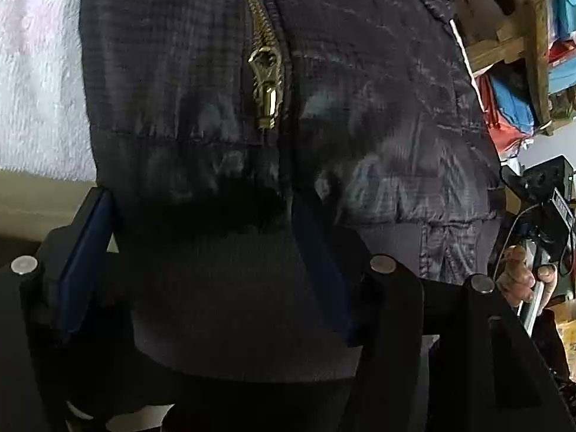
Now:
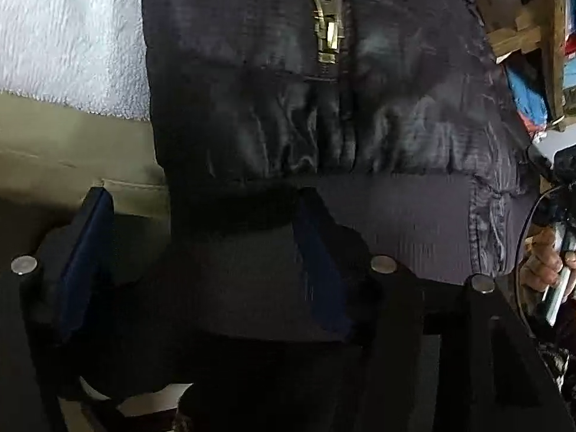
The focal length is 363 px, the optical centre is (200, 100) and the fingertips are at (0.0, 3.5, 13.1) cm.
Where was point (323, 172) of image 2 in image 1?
[265, 231]
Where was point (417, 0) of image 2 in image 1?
[369, 50]
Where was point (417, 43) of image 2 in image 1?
[364, 99]
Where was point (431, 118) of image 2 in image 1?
[376, 174]
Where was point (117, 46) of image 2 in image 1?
[67, 120]
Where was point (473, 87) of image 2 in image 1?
[425, 132]
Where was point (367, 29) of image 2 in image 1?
[310, 90]
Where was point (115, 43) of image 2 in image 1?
[66, 118]
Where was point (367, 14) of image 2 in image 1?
[309, 75]
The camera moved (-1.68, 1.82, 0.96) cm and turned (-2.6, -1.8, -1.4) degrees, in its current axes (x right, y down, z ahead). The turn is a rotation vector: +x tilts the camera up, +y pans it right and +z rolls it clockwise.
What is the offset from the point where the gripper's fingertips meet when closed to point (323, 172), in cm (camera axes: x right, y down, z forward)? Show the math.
In image 1: (265, 231)
Lens distortion: too large to triangulate
Depth by eye ≈ 11.8 cm
Right of the camera ≈ 4.3 cm
Down from the camera ≈ 2.5 cm
From the fingertips = (right, down, depth) − fingertips = (4.3, 2.5, 11.8) − (0.0, 3.5, 13.1) = (4.3, -1.0, -1.3) cm
If I closed now, would that point be between the fingertips? maybe
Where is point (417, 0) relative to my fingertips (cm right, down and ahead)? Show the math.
In image 1: (369, 50)
Lens distortion: too large to triangulate
Depth by eye ≈ 16.0 cm
Right of the camera ≈ 11.4 cm
Down from the camera ≈ -5.2 cm
From the fingertips = (right, down, depth) − fingertips = (11.4, -5.2, 16.0) − (0.0, 3.5, 13.1) = (11.4, -8.7, 2.9) cm
If I closed now, would that point be between the fingertips? no
